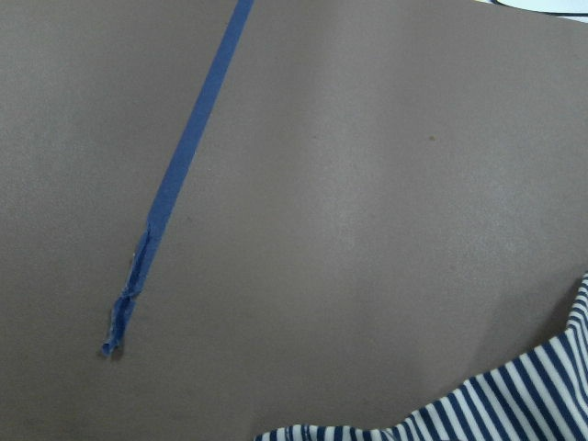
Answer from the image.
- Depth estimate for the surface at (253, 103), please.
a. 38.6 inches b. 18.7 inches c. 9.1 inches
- c.
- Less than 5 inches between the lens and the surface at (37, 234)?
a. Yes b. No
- b.
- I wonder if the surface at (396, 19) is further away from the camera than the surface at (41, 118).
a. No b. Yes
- b.
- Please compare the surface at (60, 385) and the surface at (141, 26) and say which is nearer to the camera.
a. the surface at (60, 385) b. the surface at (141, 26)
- a.
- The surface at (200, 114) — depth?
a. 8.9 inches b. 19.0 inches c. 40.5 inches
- a.
